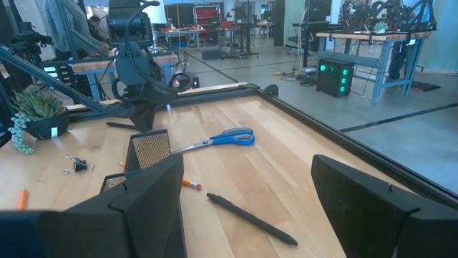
Prompt: how far is the orange pencil at column 23, row 198 in front of gripper along the direction its pointing
Response: 21.2 cm

Prompt: Say whether the scissors at column 237, row 136 is less than 100 cm from the pincer tips.
Response: yep

Prompt: For the next grasp on the orange pencil at column 23, row 198, shift left or shift right?
Response: left

Prompt: Shift the hand to face the black pen at column 217, row 199: how much over and up or down?
Response: left by 3.0 cm / down by 16.7 cm

